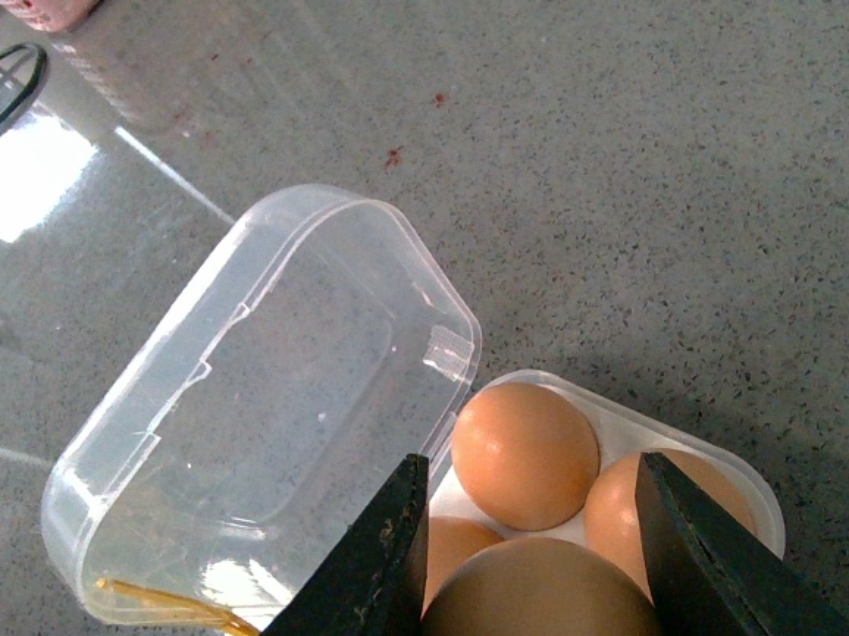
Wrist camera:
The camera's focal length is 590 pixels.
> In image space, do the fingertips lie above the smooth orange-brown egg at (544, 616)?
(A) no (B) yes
B
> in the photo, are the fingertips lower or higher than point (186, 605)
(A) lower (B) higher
B
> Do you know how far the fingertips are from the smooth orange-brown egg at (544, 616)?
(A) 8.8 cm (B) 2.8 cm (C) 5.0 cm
B
